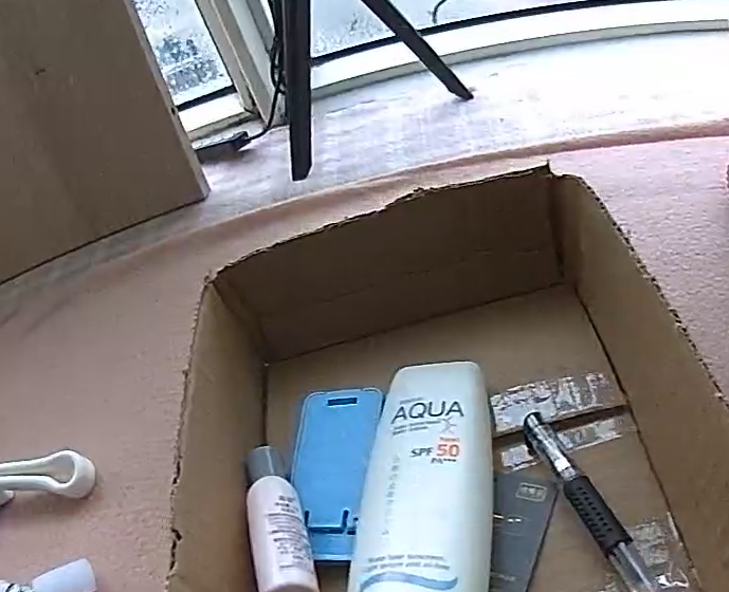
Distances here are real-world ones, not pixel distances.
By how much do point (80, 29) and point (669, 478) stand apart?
18.61 inches

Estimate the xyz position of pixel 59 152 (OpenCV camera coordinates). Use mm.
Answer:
(-243, -126, 480)

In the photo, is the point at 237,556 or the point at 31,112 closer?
the point at 237,556

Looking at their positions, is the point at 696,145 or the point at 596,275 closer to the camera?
the point at 596,275

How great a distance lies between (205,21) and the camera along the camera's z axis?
1.720 ft

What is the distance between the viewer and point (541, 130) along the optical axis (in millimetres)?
434

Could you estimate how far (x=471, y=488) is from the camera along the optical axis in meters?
0.21

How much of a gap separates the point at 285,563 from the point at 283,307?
13.3 cm

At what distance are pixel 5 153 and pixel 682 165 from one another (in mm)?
499

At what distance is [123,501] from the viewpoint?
0.974 feet

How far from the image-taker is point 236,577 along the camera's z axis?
21.4 cm

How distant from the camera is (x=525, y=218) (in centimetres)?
28.6

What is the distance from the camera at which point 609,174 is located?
1.213ft

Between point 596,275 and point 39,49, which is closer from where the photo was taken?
point 596,275

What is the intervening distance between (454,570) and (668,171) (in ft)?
0.93

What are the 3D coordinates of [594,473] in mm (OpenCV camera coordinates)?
(86, 64, 227)

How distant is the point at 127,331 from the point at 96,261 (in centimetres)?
12.7

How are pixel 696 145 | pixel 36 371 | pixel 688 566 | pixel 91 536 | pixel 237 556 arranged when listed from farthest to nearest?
1. pixel 36 371
2. pixel 696 145
3. pixel 91 536
4. pixel 237 556
5. pixel 688 566

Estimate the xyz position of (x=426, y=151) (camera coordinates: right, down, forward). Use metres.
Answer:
(0.042, -0.103, 0.452)

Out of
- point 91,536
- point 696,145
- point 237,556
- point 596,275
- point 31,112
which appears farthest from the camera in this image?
point 31,112

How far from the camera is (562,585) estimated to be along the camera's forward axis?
0.20m

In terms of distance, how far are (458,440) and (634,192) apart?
0.21 m

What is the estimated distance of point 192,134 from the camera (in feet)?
1.95
